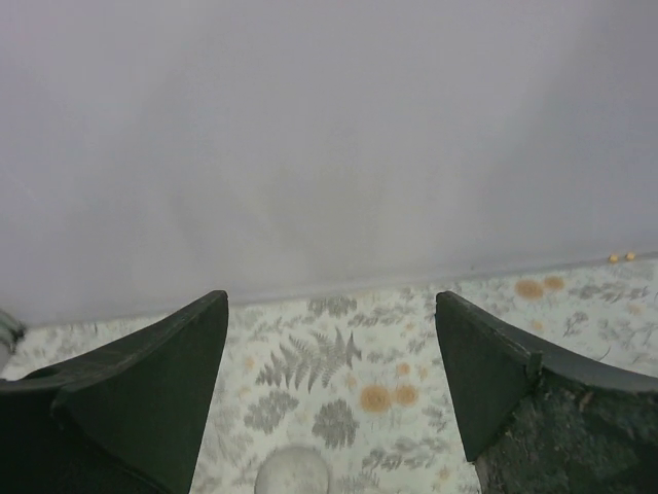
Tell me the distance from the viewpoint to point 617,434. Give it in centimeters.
5.5 centimeters.

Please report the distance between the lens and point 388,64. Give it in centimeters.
42.9 centimeters.

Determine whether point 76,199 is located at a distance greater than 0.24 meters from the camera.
Yes.

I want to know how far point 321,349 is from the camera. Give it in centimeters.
59.4 centimeters.

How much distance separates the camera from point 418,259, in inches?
25.3 inches.

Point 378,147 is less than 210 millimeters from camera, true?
No.

